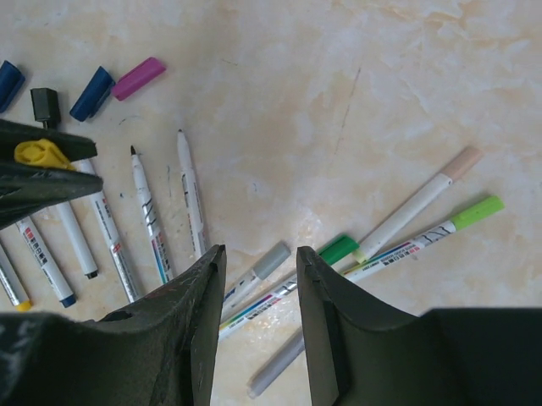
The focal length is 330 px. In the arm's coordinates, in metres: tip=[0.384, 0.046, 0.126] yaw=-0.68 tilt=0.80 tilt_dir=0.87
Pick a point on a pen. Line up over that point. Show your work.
Pen: at (144, 192)
Spot straight below the gripper: (261, 221)
Error right in the image: about -0.088 m
Error up in the image: about 0.023 m
Image right, in the arm's axes = (cos(yaw), sin(yaw)) = (cos(-0.68), sin(-0.68)) = (0.778, -0.629)
Image up, in the arm's axes = (-sin(yaw), cos(yaw)) = (0.629, 0.778)
Move = error right * image right + error up * image up = -0.088 * (0.778, -0.629) + 0.023 * (0.629, 0.778) = (-0.054, 0.073) m
New position = tip + move = (0.384, 0.046) + (-0.054, 0.073) = (0.330, 0.119) m
Length of the move = sqrt((-0.054)^2 + 0.073^2) = 0.091 m
Lined up before moving (within 0.02 m)? 0.091 >= 0.02, so no
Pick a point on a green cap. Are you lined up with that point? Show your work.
Green cap: at (492, 205)
Spot straight below the gripper: (261, 221)
Error right in the image: about 0.176 m
Error up in the image: about 0.014 m
Image right, in the arm's axes = (cos(yaw), sin(yaw)) = (cos(-0.68), sin(-0.68)) = (0.778, -0.629)
Image up, in the arm's axes = (-sin(yaw), cos(yaw)) = (0.629, 0.778)
Move = error right * image right + error up * image up = 0.176 * (0.778, -0.629) + 0.014 * (0.629, 0.778) = (0.146, -0.100) m
New position = tip + move = (0.384, 0.046) + (0.146, -0.100) = (0.530, -0.054) m
Length of the move = sqrt(0.146^2 + (-0.100)^2) = 0.177 m
Lined up (within 0.02 m)? 0.177 >= 0.02, so no
